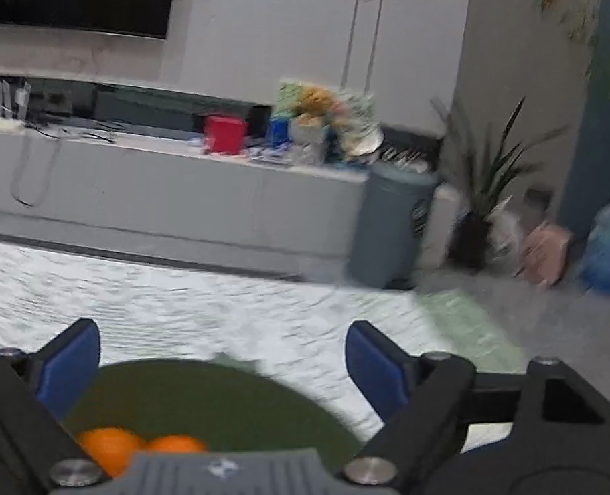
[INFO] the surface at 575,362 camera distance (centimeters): 146.7
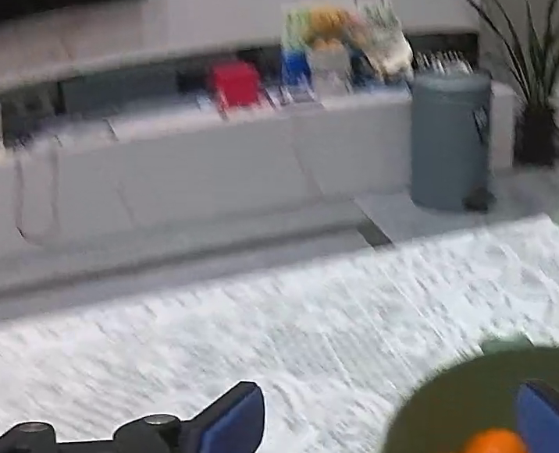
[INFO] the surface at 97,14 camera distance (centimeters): 172.9
